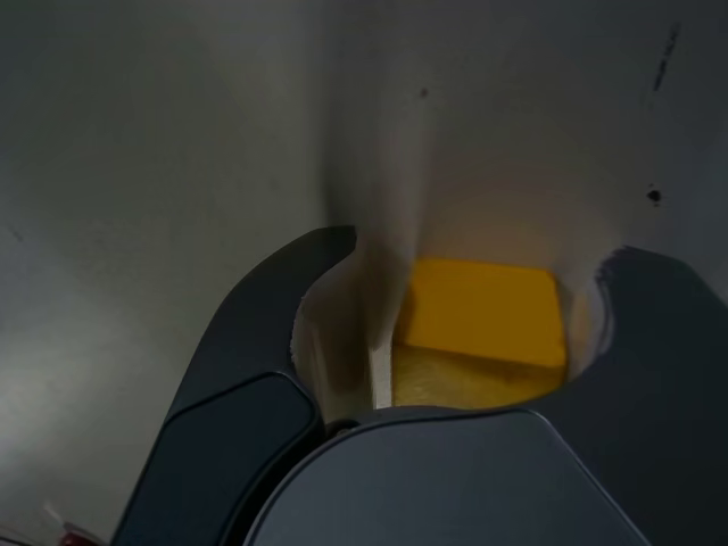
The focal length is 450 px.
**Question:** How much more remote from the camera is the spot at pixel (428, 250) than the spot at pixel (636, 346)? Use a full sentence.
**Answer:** The depth of the spot at pixel (428, 250) exceeds that of the spot at pixel (636, 346) by 2.6 inches.

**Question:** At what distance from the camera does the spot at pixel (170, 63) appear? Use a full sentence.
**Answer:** The photo places the spot at pixel (170, 63) at a depth of 4.9 inches.

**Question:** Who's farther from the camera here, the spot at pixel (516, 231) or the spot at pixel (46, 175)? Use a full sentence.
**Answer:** Depth comparison of the spot at pixel (516, 231) and the spot at pixel (46, 175): the farther is the spot at pixel (46, 175).

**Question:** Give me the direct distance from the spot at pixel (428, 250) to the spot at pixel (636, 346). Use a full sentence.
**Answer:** From the spot at pixel (428, 250) to the spot at pixel (636, 346) it is 2.8 inches.

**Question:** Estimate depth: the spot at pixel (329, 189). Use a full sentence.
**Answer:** Measured from the camera, the spot at pixel (329, 189) is 5.2 inches away.

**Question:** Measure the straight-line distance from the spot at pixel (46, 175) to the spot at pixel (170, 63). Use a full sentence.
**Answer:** The spot at pixel (46, 175) and the spot at pixel (170, 63) are 3.0 inches apart.

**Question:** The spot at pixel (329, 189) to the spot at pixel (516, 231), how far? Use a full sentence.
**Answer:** Going straight from the spot at pixel (329, 189) to the spot at pixel (516, 231) covers 2.2 inches.

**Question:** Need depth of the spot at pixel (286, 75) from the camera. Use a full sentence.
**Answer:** The camera depth at the spot at pixel (286, 75) is 4.6 inches.

